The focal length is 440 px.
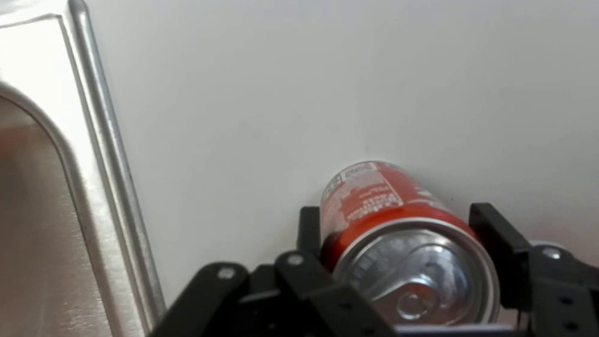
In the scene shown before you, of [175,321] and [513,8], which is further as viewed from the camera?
[513,8]

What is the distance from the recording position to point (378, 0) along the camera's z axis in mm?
219

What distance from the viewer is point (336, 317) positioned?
91 mm

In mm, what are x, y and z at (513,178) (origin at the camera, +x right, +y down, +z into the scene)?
(115, 6, 233)

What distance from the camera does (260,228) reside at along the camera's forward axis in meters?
0.25

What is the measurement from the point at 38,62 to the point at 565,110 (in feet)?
0.88

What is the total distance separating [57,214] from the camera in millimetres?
249

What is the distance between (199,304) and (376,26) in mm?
168

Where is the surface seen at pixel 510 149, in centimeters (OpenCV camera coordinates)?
(11.2, -1.0, 23.0)

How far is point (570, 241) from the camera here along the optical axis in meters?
0.24

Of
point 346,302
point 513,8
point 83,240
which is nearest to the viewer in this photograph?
point 346,302

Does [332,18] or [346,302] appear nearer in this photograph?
[346,302]

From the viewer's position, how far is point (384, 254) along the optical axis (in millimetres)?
135

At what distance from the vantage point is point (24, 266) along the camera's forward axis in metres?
0.26

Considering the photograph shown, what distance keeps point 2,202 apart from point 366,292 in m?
0.22

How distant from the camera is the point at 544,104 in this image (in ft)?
0.74

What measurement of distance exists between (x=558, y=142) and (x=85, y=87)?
0.25 meters
